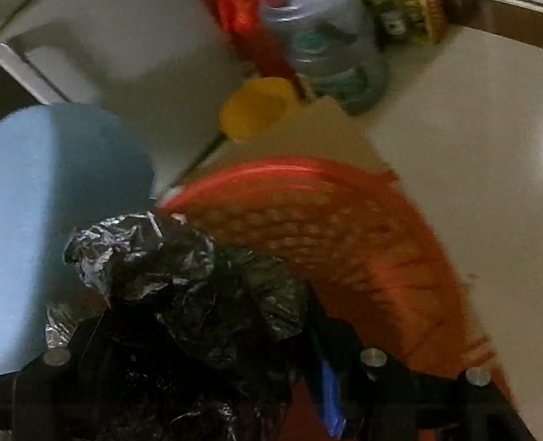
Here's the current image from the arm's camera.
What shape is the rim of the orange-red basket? Round
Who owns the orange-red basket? The photo can't tell me who owns the basket.
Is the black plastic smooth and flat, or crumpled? The black plastic is crumpled.
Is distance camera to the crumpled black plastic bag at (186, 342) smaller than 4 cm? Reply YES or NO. NO
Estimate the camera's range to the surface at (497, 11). approx. 91.6 cm
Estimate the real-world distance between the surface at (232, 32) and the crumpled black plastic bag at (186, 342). approx. 103.5 cm
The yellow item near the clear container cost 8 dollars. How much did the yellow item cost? 8 dollars
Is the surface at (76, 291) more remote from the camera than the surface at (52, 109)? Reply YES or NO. NO
